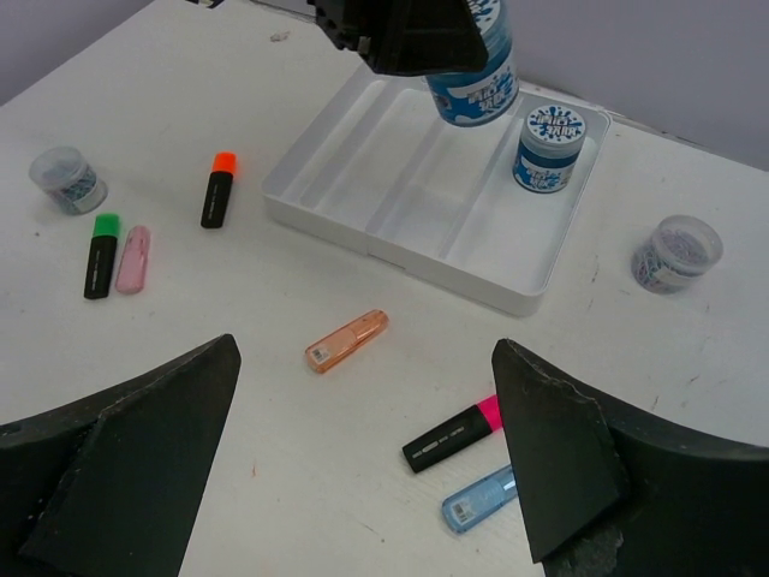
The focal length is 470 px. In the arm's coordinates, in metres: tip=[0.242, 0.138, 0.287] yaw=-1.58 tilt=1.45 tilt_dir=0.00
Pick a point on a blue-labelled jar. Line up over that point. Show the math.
Blue-labelled jar: at (554, 131)
Spot straight below the gripper: (399, 495)
Gap right in the picture ≈ 0.161 m
Gap up in the picture ≈ 0.326 m
Picture right, in the arm's axes = (cos(yaw), sin(yaw)) = (cos(-1.58), sin(-1.58)) = (-0.009, -1.000)
Picture up, in the arm's axes = (-sin(yaw), cos(yaw)) = (1.000, -0.009)
Move = gap right × picture right + gap up × picture up = 0.161 × (-0.009, -1.000) + 0.326 × (1.000, -0.009) = (0.325, -0.164) m
Target = tip + move = (0.242, 0.138) + (0.325, -0.164) = (0.567, -0.026) m
Distance to move = √(0.325² + (-0.164)²) = 0.364 m
Lined up before moving (within 0.02 m)? 0.364 ≥ 0.02, so no
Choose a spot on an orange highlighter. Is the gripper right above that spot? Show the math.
Orange highlighter: at (334, 348)
Spot straight below the gripper: (399, 495)
Gap right in the picture ≈ -0.058 m
Gap up in the picture ≈ 0.124 m
Picture right, in the arm's axes = (cos(yaw), sin(yaw)) = (cos(-1.58), sin(-1.58)) = (-0.009, -1.000)
Picture up, in the arm's axes = (-sin(yaw), cos(yaw)) = (1.000, -0.009)
Move = gap right × picture right + gap up × picture up = -0.058 × (-0.009, -1.000) + 0.124 × (1.000, -0.009) = (0.125, 0.057) m
Target = tip + move = (0.242, 0.138) + (0.125, 0.057) = (0.367, 0.195) m
Distance to move = √(0.125² + 0.057²) = 0.137 m
Lined up (within 0.02 m)? 0.137 ≥ 0.02, so no
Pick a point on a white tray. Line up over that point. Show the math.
White tray: at (406, 189)
Spot straight below the gripper: (399, 495)
Gap right in the picture ≈ 0.010 m
Gap up in the picture ≈ 0.321 m
Picture right, in the arm's axes = (cos(yaw), sin(yaw)) = (cos(-1.58), sin(-1.58)) = (-0.009, -1.000)
Picture up, in the arm's axes = (-sin(yaw), cos(yaw)) = (1.000, -0.009)
Move = gap right × picture right + gap up × picture up = 0.010 × (-0.009, -1.000) + 0.321 × (1.000, -0.009) = (0.321, -0.013) m
Target = tip + move = (0.242, 0.138) + (0.321, -0.013) = (0.563, 0.125) m
Distance to move = √(0.321² + (-0.013)²) = 0.321 m
Lined up before moving (within 0.02 m)? 0.321 ≥ 0.02, so no
